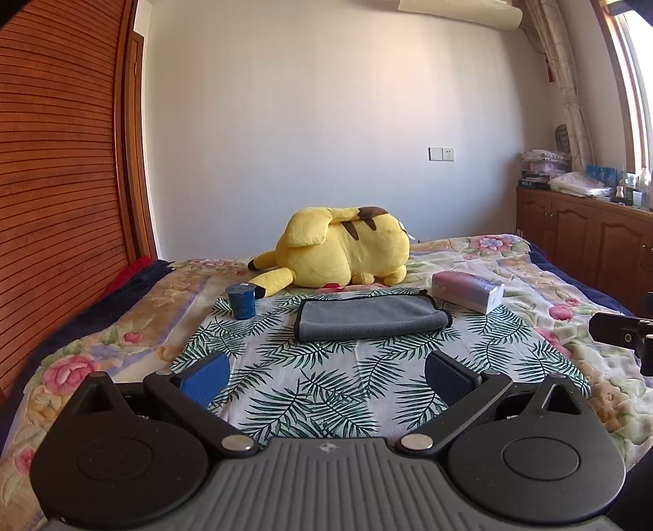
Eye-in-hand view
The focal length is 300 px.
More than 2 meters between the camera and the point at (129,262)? no
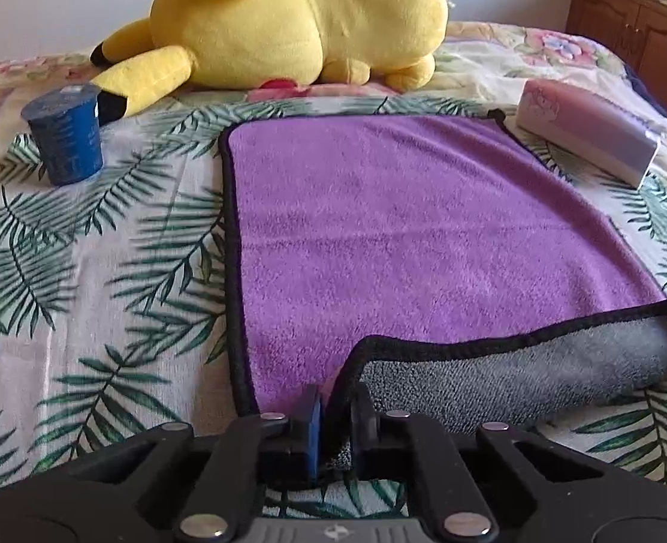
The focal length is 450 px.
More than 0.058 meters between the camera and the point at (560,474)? yes
